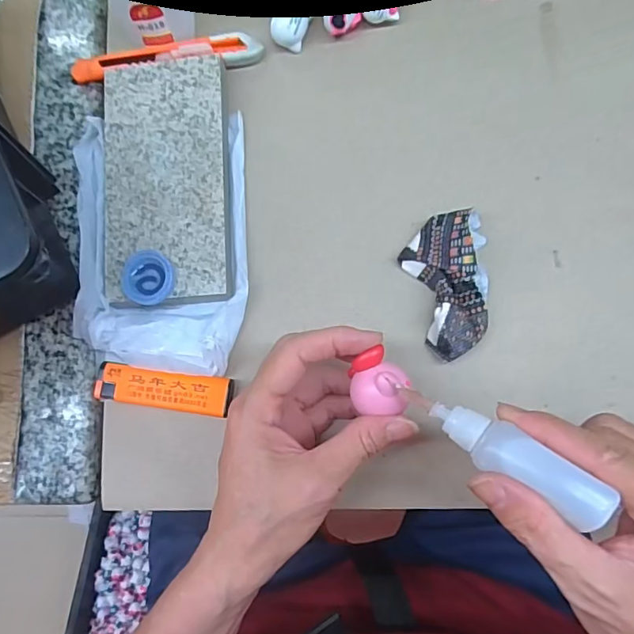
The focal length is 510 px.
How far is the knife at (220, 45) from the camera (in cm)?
32.3
